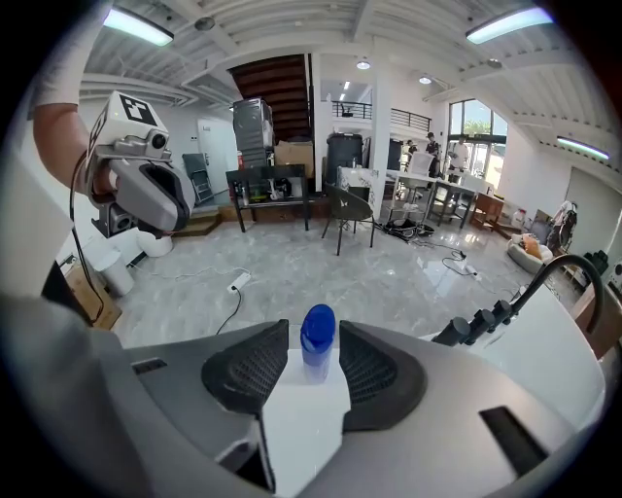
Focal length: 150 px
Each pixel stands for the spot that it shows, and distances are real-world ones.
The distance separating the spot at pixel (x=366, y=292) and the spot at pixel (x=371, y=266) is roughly 1.2ft.
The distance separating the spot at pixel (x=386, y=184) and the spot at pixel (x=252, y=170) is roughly 6.9ft.
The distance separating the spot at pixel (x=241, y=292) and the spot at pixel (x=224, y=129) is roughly 16.0ft.
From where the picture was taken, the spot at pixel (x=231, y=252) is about 5.3ft away.
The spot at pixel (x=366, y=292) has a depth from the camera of 3.6ft.
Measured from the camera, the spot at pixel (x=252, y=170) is 5.2ft away.
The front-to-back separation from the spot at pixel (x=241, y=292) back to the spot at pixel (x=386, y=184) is 3.6ft.
